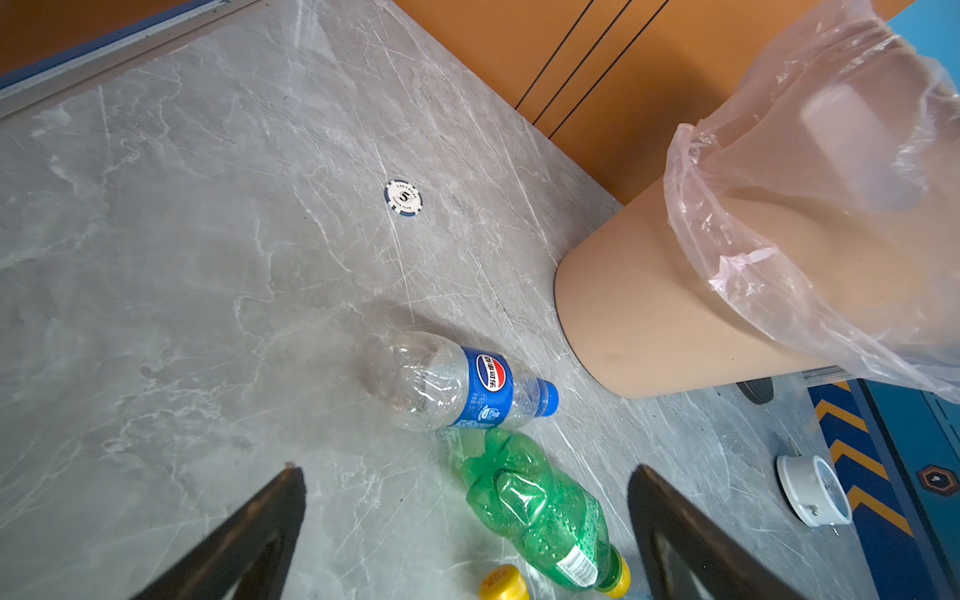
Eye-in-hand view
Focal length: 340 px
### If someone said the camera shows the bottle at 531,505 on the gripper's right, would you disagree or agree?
agree

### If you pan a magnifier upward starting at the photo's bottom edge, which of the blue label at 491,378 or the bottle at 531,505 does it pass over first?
the bottle

